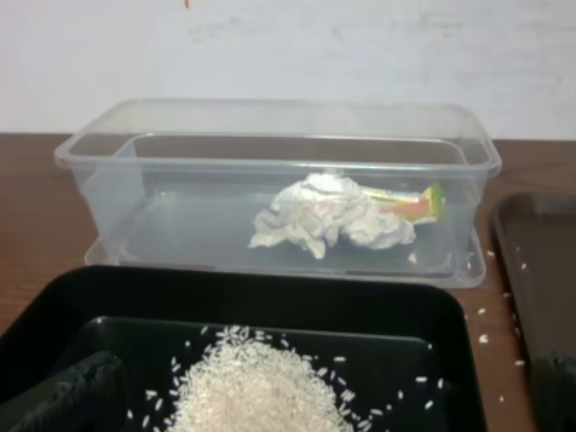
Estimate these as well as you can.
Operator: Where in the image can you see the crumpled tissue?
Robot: (318, 213)
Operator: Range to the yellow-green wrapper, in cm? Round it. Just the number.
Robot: 33
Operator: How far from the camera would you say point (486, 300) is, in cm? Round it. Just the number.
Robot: 34
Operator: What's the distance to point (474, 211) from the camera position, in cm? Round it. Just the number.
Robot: 33
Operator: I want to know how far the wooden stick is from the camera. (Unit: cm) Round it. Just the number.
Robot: not visible
